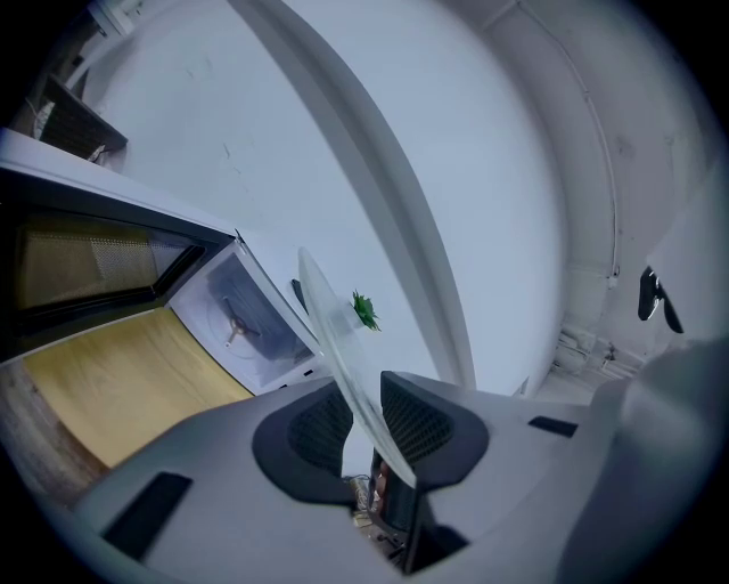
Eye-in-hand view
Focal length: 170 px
**Question:** Pixel (264, 194) or pixel (385, 348): which one is farther away from the camera?
**Answer:** pixel (385, 348)

**Question:** distance from camera to pixel (489, 301)? A rough figure will do. Say it as you would aloud.
**Answer:** six hundred seventy-nine millimetres

**Question:** What distance is pixel (358, 149) from the camera at? A rough figure will do. Say it as you would aloud.
**Answer:** five hundred fifty-two millimetres

**Question:** What's the depth to pixel (350, 210)? A rough figure will do. Say it as you would aloud.
**Answer:** six hundred eight millimetres

